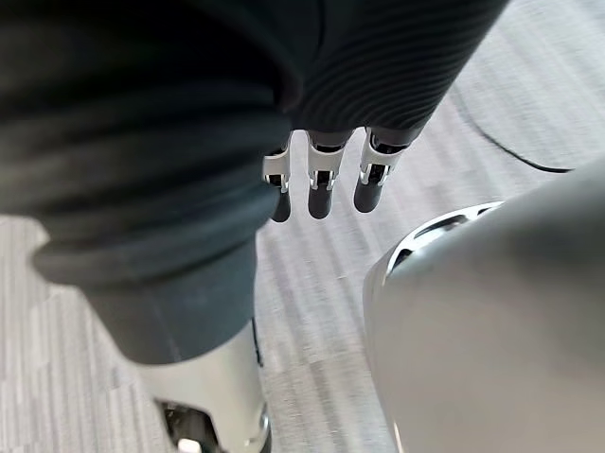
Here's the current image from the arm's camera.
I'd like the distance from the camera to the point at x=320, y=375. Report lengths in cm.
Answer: about 56.7 cm
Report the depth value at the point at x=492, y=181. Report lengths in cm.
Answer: about 51.7 cm
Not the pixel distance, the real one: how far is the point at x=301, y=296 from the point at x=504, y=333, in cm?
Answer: about 50.2 cm
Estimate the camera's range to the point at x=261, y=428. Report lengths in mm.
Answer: about 77 mm
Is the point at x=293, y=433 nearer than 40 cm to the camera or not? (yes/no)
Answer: no
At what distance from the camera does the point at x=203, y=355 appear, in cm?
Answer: about 6.1 cm
